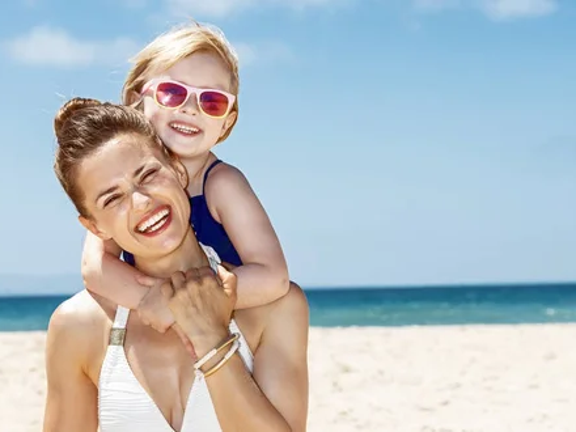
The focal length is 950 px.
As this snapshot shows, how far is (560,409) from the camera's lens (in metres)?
8.86

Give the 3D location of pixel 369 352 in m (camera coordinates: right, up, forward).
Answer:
(1.14, -1.91, 13.35)

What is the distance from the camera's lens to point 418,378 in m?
10.8

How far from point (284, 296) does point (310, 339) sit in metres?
13.3

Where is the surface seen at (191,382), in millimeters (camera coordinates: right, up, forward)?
(-262, -454, 2597)

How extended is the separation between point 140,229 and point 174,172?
21cm

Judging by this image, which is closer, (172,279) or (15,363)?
(172,279)

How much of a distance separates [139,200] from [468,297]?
60.8 m

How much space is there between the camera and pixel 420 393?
9777 millimetres

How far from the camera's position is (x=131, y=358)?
2593 mm

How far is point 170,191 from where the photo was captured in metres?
2.52

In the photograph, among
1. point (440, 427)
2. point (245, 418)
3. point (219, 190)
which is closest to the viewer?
point (245, 418)

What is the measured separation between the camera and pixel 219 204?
3.02 m

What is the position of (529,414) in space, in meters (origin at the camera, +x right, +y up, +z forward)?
(2.18, -1.79, 8.62)

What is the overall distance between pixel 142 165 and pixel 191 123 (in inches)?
23.4

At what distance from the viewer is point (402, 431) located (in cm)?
792

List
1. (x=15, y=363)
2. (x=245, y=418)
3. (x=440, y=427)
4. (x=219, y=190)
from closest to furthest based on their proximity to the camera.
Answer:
(x=245, y=418), (x=219, y=190), (x=440, y=427), (x=15, y=363)

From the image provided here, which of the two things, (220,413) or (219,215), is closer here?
(220,413)

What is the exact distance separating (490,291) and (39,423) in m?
69.6

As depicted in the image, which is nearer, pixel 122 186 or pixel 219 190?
pixel 122 186

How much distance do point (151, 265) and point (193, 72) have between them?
0.75m

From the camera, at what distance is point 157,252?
2597mm

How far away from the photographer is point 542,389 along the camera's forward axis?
9961mm
